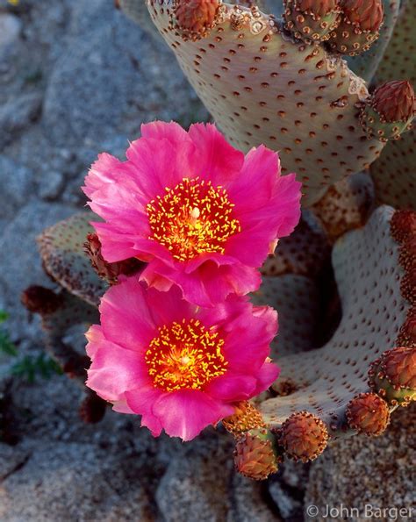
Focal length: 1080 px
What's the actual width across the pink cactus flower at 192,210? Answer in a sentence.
The real-world width of the pink cactus flower at 192,210 is close to 7.2 centimeters.
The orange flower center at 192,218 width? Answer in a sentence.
The orange flower center at 192,218 is roughly 3.0 centimeters across.
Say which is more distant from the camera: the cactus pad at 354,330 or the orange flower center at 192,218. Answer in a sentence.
Between the orange flower center at 192,218 and the cactus pad at 354,330, the one that lies farther from the camera is the cactus pad.
